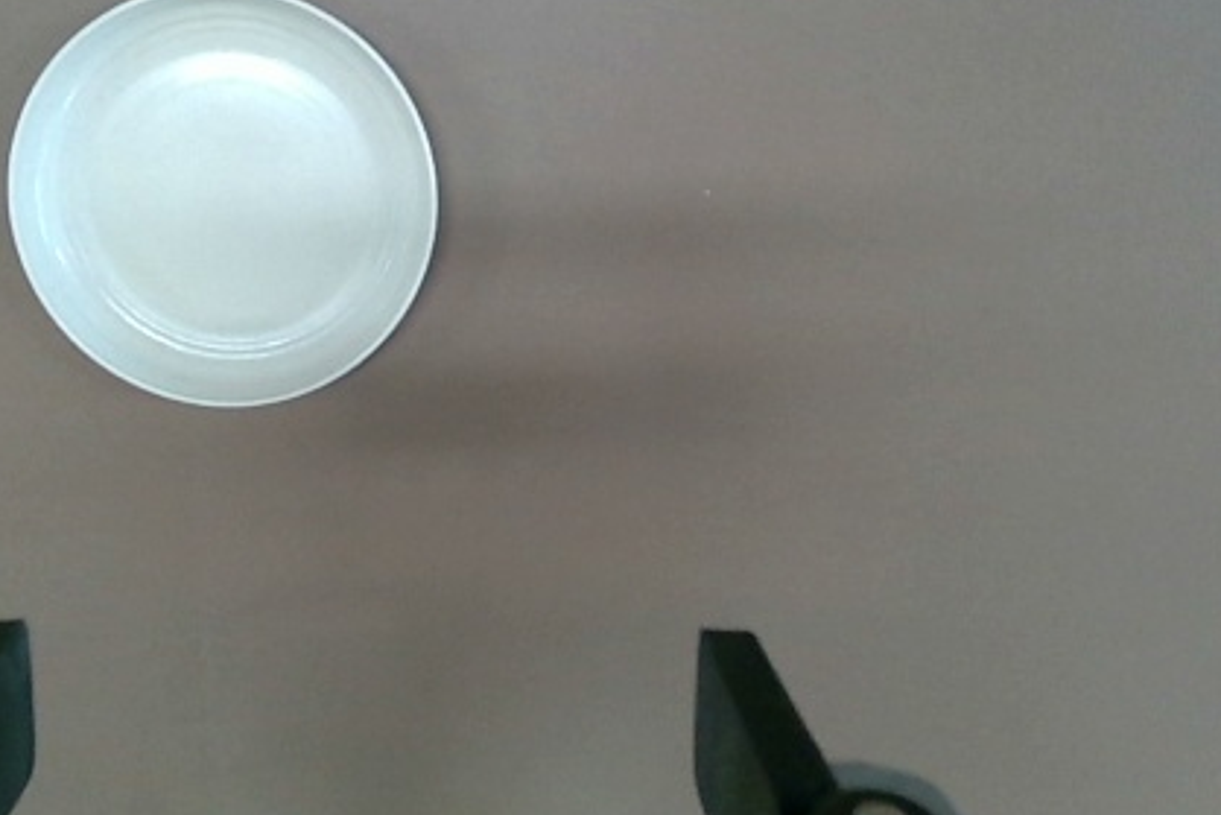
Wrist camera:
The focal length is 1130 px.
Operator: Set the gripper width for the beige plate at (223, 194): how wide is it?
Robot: The real width of the beige plate at (223, 194) is roughly 19.9 centimetres.
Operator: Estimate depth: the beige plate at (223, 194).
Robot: The range from the camera to the beige plate at (223, 194) is 53.9 centimetres.
